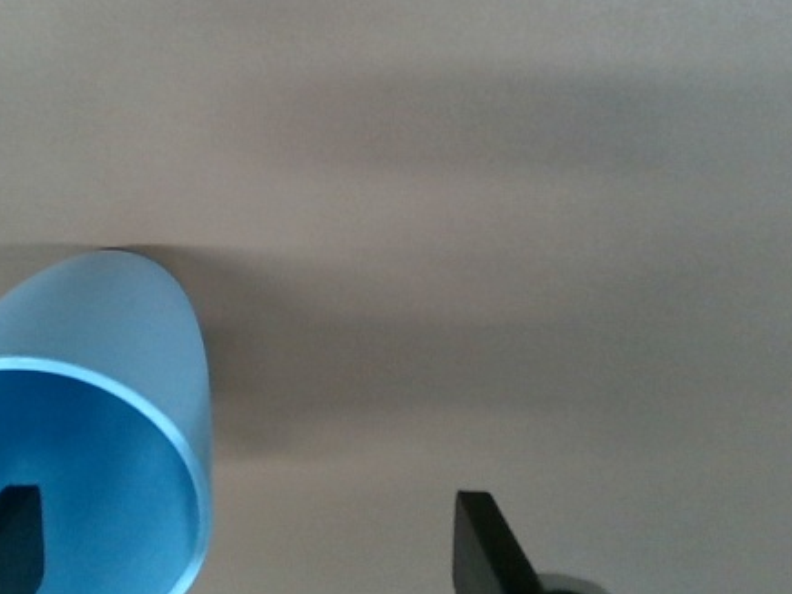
How far is the fingertip position from the light-blue cup? Round it. Don't use digits. Four inches
